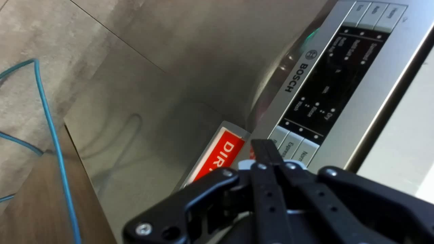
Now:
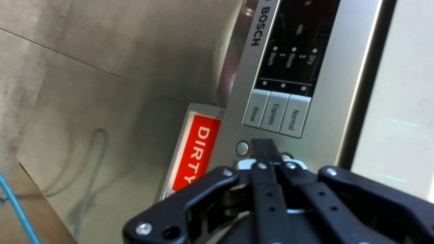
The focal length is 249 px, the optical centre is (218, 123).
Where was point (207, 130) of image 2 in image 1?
[232, 146]
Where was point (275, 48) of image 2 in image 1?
[303, 98]
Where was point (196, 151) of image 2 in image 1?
[218, 160]
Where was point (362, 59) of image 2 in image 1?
[367, 128]
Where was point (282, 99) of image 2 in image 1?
[297, 140]
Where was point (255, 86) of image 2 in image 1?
[279, 124]
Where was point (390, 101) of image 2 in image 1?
[378, 167]
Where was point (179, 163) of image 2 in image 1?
[202, 166]
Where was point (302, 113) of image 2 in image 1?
[310, 155]
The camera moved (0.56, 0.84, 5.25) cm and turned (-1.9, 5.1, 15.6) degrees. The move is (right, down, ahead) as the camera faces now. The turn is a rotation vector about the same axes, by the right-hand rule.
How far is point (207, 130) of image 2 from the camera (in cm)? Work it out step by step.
In image 1: (232, 146)
Lens distortion: small
With the camera's turn undone = (232, 146) rotated by (1.9, -5.1, -15.6) degrees = (215, 136)
Shift in x = 215 - 207 = 8 px, too small to triangulate
Estimated depth ≈ 23.0 cm
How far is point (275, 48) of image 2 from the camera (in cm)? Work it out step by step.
In image 1: (303, 98)
Lens distortion: small
With the camera's turn undone = (303, 98) rotated by (1.9, -5.1, -15.6) degrees = (269, 72)
Shift in y = 72 - 48 = 24 px
Pixels from centre = 72 - 123 = -51 px
Depth = (focal length × move down - pixels from centre × move ahead) / shift = (249 × 0.84 - (-51) × 5.25) / 24 = (209.16 - (-267.75)) / 24 = 476.91 / 24 = 19.9 cm
